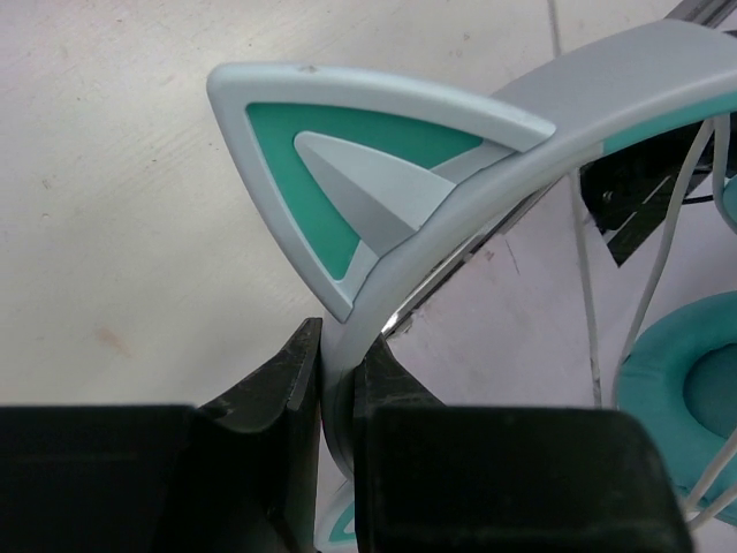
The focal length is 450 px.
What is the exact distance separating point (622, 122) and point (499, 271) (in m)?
0.341

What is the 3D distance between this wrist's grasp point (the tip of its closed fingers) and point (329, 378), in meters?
0.044

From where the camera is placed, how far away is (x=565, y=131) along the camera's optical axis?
0.232 feet

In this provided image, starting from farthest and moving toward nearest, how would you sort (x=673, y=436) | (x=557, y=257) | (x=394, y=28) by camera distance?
1. (x=557, y=257)
2. (x=394, y=28)
3. (x=673, y=436)

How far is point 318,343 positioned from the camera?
11.9cm

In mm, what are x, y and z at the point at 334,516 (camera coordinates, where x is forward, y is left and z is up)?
(157, 9, -82)

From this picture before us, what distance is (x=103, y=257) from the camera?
0.977 ft

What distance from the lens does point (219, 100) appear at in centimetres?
6.9

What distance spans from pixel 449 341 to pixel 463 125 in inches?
13.20

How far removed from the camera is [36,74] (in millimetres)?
275

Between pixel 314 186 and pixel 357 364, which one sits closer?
pixel 314 186

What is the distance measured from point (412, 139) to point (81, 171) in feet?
0.951

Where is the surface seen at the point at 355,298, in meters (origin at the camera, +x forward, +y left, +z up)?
(0.093, 0.001, -0.004)

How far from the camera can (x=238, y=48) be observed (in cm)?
31.3

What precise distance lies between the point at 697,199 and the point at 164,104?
0.522 metres

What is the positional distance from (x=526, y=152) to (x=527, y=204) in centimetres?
35.6

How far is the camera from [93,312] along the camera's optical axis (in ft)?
0.981

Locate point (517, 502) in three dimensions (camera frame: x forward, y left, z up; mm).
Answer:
(30, -11, -15)

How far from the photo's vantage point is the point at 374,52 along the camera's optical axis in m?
0.346

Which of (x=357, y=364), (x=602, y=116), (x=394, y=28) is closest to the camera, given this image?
(x=602, y=116)

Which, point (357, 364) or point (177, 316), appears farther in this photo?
point (177, 316)

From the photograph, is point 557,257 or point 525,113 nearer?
point 525,113

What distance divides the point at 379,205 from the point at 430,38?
0.338 metres

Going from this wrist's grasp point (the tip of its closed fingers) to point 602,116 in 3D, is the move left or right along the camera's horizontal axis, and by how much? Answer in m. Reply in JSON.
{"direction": "right", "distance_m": 0.043}

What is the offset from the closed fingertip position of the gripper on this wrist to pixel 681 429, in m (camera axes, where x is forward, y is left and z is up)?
(0.007, -0.118, -0.035)

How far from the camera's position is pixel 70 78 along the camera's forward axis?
0.282 metres

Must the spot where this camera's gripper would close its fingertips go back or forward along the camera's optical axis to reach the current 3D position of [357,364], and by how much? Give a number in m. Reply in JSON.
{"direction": "back", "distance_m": 0.046}
